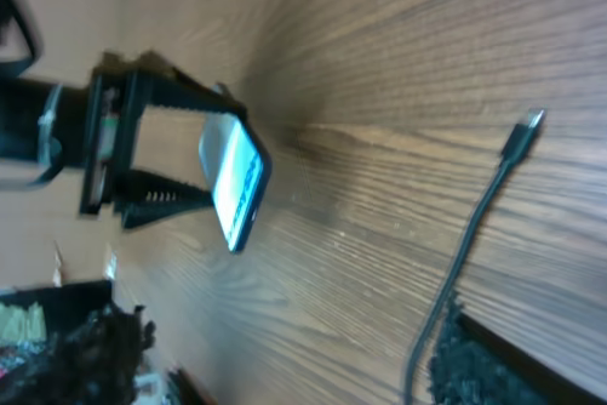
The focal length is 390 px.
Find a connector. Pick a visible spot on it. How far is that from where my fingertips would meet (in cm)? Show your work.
Where the fingertips would meet: at (291, 329), depth ≈ 9.5 cm
Connector: at (526, 131), depth ≈ 19.7 cm
Ahead = object depth - fingertip depth = 19.7 - 9.5 = 10.2 cm
Right of the fingertips ≈ 11.8 cm
Down from the fingertips ≈ -6.2 cm
Total distance = sqrt(ahead^2 + right^2 + down^2) = sqrt(10.2^2 + 11.8^2 + (-6.2)^2) = 16.8 cm
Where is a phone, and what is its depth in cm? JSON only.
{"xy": [235, 157], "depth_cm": 27.8}
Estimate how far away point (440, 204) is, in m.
0.240
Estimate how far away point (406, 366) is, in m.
0.259
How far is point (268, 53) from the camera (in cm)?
39.0
